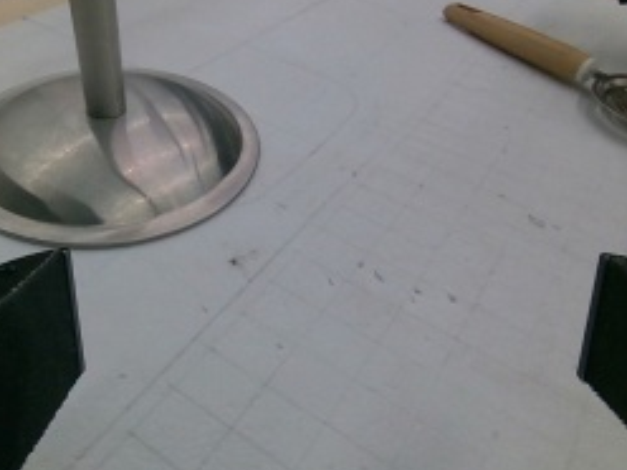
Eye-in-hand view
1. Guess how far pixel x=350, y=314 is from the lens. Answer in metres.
0.212
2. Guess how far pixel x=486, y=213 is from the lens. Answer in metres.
0.273
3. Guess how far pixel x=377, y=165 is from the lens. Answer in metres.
0.292
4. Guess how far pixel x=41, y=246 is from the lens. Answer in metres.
0.215
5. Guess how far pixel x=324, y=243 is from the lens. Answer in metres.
0.240
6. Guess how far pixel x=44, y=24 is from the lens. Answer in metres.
0.364
